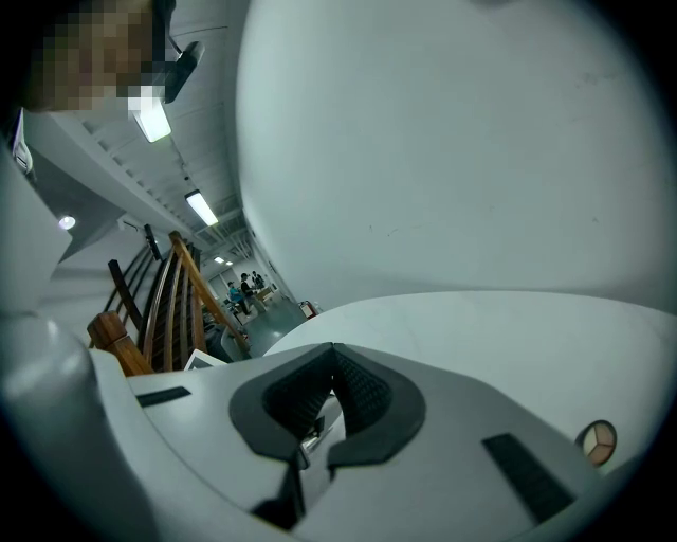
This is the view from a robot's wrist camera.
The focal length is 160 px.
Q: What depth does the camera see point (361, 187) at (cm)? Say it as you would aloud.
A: forty-three centimetres
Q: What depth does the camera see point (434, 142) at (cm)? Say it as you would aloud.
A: twenty-two centimetres
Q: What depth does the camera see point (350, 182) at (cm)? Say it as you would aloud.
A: forty-four centimetres
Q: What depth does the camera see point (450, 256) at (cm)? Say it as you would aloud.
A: thirty-two centimetres
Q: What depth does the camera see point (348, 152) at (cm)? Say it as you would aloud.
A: thirty-nine centimetres
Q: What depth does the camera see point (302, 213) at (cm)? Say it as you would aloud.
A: eighty-two centimetres
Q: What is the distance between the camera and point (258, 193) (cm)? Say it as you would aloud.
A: one hundred thirty centimetres
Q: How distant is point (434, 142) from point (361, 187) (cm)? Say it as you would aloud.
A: twenty-three centimetres
